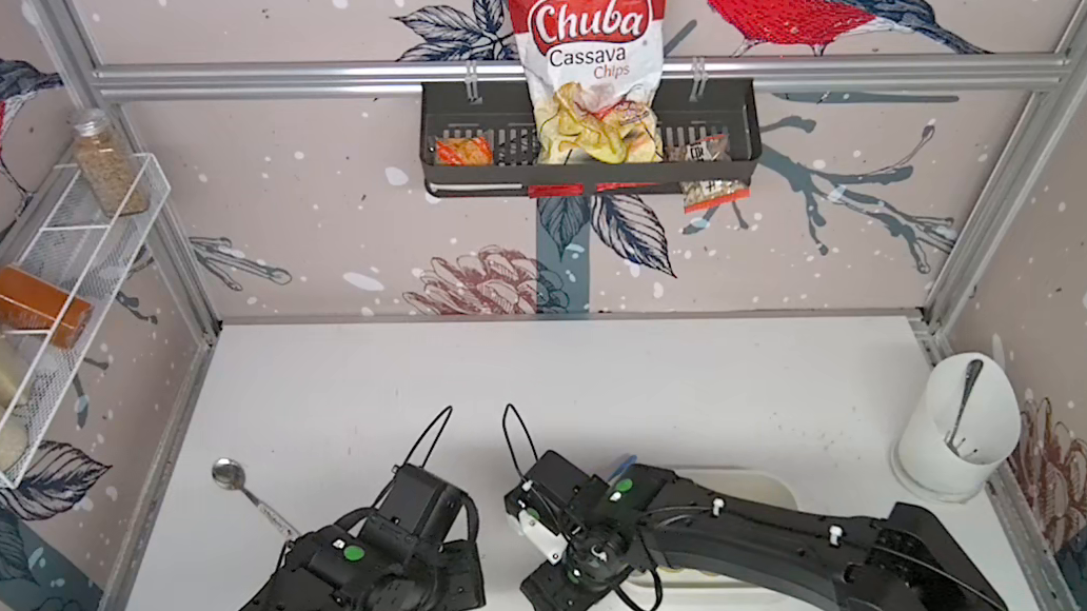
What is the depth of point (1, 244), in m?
0.803
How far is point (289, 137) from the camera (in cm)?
103.7
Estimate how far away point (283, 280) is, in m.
1.218
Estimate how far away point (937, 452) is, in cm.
92.8
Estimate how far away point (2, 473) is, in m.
0.649
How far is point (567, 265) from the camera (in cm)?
121.5
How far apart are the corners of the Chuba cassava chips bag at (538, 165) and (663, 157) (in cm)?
14.5
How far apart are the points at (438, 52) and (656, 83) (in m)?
0.281
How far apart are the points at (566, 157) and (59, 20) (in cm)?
59.3
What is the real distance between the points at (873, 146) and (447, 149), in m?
0.601
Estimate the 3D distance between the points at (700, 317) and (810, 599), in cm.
76.8
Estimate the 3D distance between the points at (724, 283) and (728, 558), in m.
0.733
